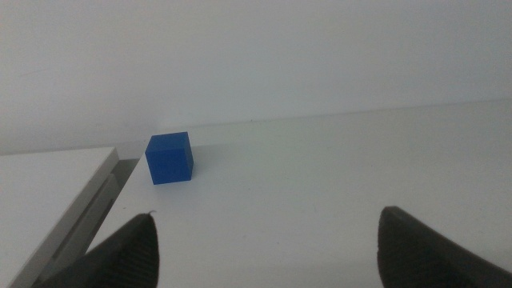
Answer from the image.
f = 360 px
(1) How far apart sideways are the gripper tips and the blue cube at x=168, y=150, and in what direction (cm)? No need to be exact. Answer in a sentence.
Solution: The lateral offset of the blue cube at x=168, y=150 from the gripper fingertips is 11 centimeters to the left.
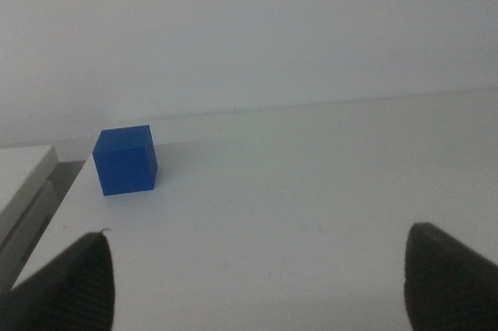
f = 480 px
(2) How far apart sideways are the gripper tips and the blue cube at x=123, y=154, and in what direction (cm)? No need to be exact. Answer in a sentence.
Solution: The lateral offset of the blue cube at x=123, y=154 from the gripper fingertips is 12 centimeters to the left.
